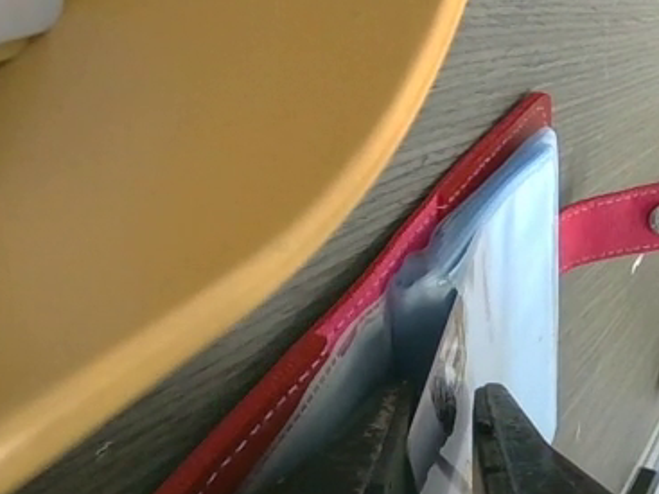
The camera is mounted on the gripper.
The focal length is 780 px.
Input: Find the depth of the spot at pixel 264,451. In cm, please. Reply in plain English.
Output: The depth is 10.9 centimetres.
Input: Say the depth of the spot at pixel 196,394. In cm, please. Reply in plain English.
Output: Depth: 10.4 centimetres.
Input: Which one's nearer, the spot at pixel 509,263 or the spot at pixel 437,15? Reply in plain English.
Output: The spot at pixel 437,15 is closest.
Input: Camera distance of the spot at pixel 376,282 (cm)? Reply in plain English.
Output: About 13.0 centimetres.
